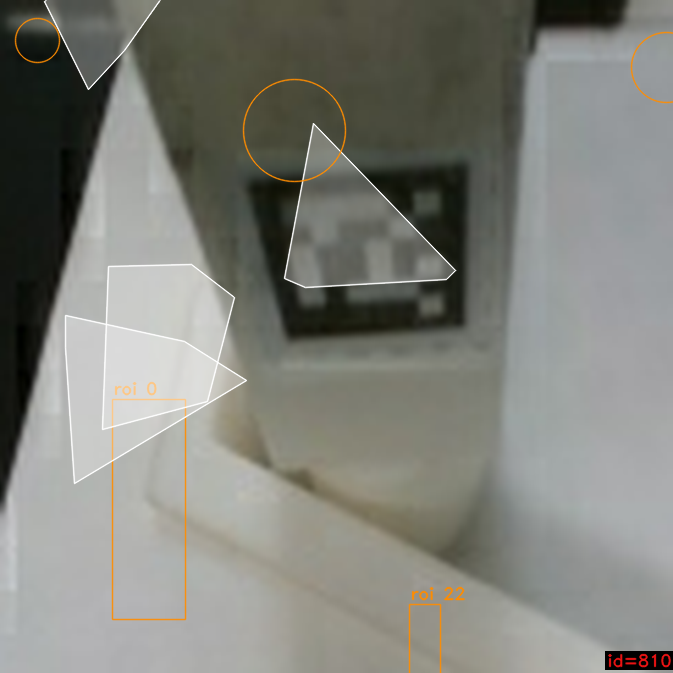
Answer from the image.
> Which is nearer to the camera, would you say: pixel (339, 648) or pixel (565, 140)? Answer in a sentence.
Pretty sure it's pixel (339, 648).
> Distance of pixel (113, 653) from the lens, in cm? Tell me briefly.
Maybe 12.3 cm.
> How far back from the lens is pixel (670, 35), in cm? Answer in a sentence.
I'd say 15.6 cm.
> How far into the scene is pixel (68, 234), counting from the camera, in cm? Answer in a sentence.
The depth is 17.0 cm.
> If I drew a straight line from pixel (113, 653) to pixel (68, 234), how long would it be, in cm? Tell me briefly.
roughly 6.2 cm
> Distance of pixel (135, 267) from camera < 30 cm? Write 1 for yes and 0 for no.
1
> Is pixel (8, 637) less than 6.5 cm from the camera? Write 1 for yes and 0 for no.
0
